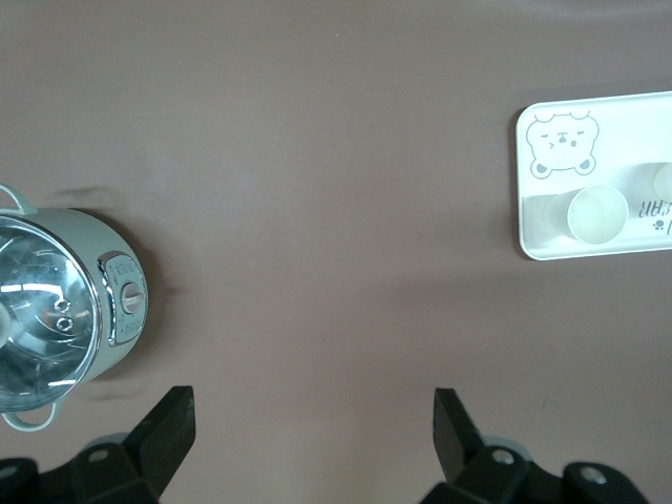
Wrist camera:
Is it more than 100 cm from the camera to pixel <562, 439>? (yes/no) no
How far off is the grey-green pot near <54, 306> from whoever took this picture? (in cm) Roughly 53.8 cm from the viewpoint.
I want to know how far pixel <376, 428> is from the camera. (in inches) Somewhere near 25.0 in.
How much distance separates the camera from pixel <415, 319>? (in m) 0.613 m, roughly.
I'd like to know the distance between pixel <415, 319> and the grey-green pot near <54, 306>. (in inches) Straight line: 19.7 in.
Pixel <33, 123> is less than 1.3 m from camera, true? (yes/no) yes
